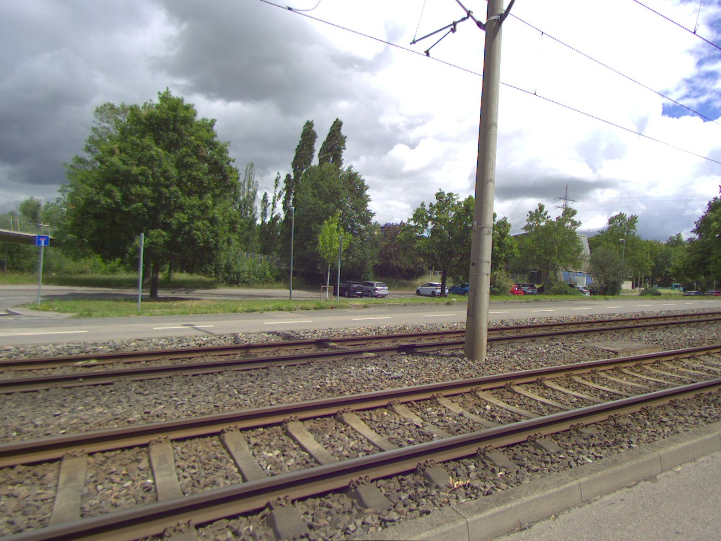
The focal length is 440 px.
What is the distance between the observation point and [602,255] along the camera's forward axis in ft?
134

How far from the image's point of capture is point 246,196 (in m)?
76.3

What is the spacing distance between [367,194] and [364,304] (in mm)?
31423

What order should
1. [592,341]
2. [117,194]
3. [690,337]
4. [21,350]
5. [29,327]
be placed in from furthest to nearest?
[117,194], [29,327], [690,337], [592,341], [21,350]

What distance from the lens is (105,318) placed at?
13.9 metres

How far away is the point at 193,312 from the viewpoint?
16.5m

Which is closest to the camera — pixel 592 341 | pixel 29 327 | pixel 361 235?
pixel 592 341

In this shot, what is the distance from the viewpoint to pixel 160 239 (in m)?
22.8

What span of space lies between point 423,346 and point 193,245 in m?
18.7

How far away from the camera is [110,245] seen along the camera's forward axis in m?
23.1

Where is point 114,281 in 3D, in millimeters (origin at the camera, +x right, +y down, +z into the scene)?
(-19608, 866, 36397)

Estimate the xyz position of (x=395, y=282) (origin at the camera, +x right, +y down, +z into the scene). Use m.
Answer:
(4.25, 1.38, 52.49)

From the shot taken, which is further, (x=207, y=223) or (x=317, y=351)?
(x=207, y=223)

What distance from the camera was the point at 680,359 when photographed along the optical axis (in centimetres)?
814

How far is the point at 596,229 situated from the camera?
211 feet

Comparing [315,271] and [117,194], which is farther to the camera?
[315,271]

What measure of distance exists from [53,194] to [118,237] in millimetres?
12540

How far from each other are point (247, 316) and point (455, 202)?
19.3m

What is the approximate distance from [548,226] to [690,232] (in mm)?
14564

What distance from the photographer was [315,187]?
4556 cm

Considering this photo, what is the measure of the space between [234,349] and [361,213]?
127ft

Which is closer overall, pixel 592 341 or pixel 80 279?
pixel 592 341

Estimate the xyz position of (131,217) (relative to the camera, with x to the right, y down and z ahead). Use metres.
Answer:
(-13.43, -2.99, 26.76)
